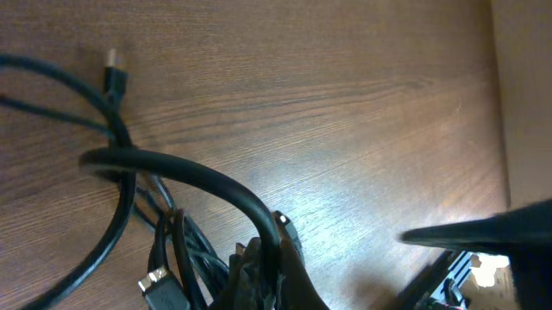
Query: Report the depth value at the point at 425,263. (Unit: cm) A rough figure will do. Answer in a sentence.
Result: The camera's distance to the point at 425,263 comes out to 49 centimetres.
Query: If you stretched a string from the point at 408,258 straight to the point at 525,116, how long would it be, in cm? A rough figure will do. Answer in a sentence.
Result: The real-world distance between the point at 408,258 and the point at 525,116 is approximately 55 centimetres.
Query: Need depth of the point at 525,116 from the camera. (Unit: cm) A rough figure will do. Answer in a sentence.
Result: The distance from the camera to the point at 525,116 is 70 centimetres.
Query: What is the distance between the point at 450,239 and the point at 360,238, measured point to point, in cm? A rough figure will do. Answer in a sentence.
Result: The straight-line distance between the point at 450,239 and the point at 360,238 is 26 centimetres.
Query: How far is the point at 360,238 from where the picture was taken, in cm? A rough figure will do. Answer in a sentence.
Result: Relative to the camera, the point at 360,238 sits at a depth of 38 centimetres.
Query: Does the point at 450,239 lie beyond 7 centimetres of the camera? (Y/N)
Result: Y
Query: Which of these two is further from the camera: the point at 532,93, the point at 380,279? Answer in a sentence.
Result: Checking the point at 532,93 against the point at 380,279, the farther from the camera turns out to be the point at 532,93.
